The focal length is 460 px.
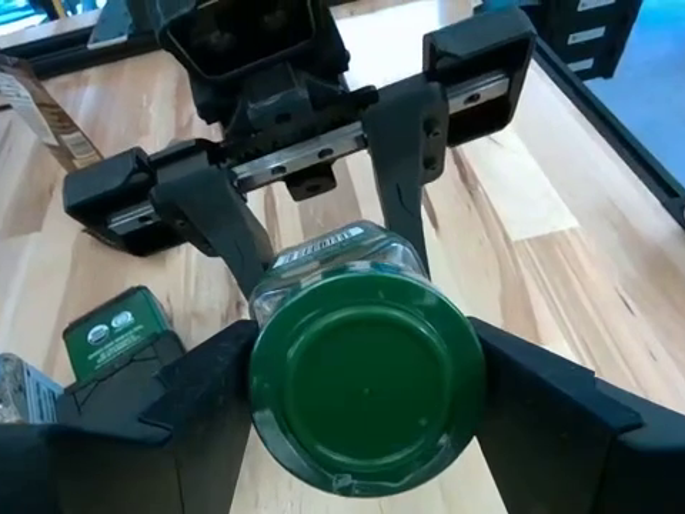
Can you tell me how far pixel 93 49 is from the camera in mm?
531

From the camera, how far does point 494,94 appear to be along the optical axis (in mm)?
186

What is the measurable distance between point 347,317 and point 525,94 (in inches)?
14.97

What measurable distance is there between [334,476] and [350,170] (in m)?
0.302

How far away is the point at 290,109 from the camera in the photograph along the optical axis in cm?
16.9

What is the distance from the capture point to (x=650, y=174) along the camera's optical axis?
1.071 feet

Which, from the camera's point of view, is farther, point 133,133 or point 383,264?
point 133,133

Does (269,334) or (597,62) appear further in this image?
(597,62)

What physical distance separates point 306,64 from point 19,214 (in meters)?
0.351

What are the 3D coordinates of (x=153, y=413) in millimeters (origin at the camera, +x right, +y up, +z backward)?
(-25, -21, -60)

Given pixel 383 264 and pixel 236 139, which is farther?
pixel 236 139

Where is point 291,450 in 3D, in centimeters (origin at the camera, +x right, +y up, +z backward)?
(-1.0, -3.7, -8.7)

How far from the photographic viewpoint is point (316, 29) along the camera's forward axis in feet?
0.532

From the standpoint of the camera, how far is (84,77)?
528mm

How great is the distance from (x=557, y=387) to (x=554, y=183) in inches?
11.60

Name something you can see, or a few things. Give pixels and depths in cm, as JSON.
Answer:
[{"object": "green lid", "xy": [364, 373], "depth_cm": 8.5}]

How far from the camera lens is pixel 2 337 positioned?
0.305 metres

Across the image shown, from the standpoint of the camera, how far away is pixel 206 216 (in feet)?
0.543
